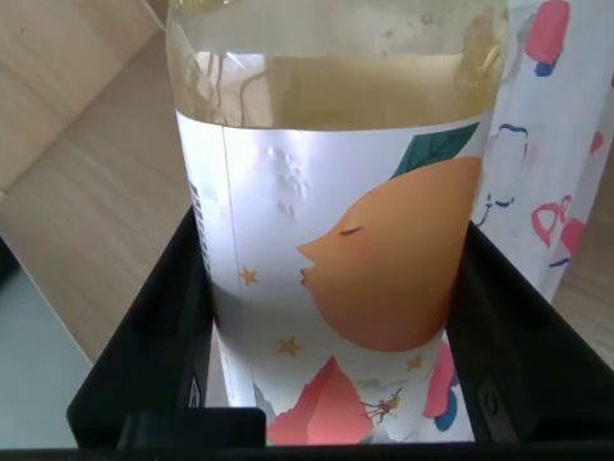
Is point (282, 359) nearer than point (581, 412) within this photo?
No

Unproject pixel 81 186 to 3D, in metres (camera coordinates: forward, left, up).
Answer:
(0.456, 0.253, 0.049)

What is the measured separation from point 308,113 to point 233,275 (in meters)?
0.038

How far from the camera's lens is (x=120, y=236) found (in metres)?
0.394

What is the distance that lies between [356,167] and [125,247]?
1.177ft

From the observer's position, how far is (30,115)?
0.493 meters

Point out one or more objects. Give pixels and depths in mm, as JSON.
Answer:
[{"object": "bottle", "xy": [337, 192], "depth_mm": 75}]

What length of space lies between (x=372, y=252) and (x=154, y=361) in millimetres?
45

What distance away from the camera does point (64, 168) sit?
485 mm

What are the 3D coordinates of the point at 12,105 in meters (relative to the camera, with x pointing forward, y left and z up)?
(0.474, 0.348, 0.148)

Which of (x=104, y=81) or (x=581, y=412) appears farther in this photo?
(x=104, y=81)

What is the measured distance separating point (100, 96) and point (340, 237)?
56.7cm

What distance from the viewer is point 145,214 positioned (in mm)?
398

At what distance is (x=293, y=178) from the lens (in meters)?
0.074

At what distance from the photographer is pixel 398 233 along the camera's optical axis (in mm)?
81

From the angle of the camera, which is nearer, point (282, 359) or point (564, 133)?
point (282, 359)

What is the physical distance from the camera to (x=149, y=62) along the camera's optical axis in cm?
54.2

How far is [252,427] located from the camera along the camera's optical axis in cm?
6.1
